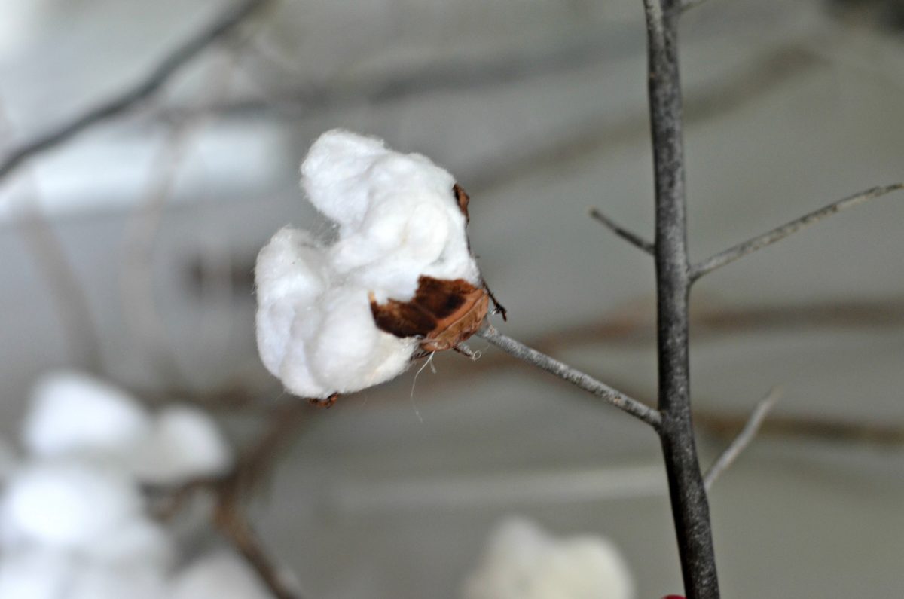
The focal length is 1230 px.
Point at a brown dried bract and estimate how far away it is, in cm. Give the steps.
Pixel: (435, 313)
Endpoints: (374, 319), (488, 306)
Span in the image = √((488 − 374)² + (319 − 306)²) = 115 px
Real span ≈ 2.8 cm
Depth = focal length × real span ÷ span in the image = 1230 × 2.8 ÷ 115 = 29.9 cm
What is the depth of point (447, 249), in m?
0.31
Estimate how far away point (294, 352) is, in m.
0.31
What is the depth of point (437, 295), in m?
0.30
